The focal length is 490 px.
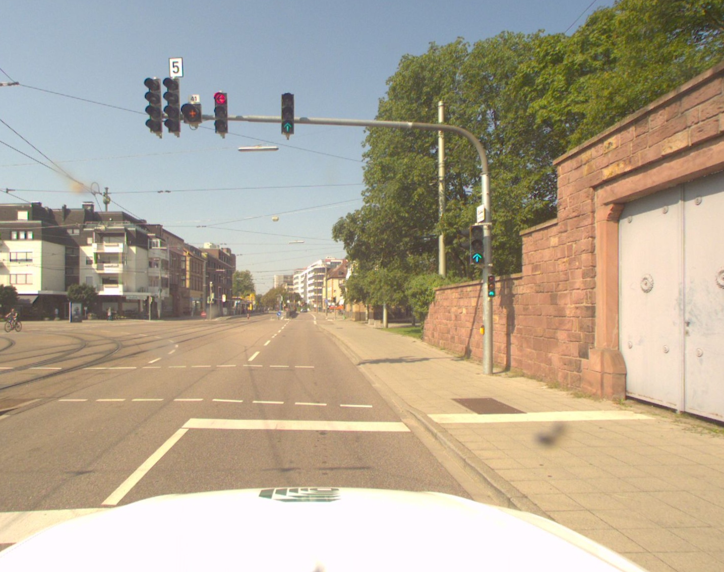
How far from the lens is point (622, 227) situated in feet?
26.1

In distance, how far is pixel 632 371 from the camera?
764 centimetres

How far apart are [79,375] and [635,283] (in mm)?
11011

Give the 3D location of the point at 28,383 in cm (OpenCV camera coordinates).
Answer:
(-709, 206, 938)

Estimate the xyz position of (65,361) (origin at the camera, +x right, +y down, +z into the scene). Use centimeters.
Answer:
(-910, 228, 1365)

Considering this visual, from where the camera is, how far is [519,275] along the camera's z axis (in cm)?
1083

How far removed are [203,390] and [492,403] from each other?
4.93 metres

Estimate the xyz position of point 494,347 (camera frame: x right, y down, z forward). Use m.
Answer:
(2.65, 1.29, 10.67)

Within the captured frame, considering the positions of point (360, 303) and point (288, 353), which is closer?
point (288, 353)

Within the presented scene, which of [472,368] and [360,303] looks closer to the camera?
[472,368]

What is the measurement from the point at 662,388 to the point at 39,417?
861cm

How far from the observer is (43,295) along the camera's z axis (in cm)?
5671

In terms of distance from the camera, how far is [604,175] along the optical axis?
7.88 m

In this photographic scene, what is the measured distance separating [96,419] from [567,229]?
8.05 meters

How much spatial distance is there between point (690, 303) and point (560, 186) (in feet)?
10.5

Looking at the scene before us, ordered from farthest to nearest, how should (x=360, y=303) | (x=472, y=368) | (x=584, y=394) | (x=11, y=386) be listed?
(x=360, y=303), (x=472, y=368), (x=11, y=386), (x=584, y=394)

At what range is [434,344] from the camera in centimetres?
1758

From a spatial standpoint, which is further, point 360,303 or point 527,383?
point 360,303

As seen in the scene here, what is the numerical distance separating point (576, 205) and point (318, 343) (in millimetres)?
14762

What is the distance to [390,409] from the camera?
24.8ft

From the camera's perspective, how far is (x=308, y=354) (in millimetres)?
16300

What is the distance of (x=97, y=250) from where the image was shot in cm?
6119

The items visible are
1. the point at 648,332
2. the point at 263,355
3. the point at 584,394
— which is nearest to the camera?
the point at 648,332
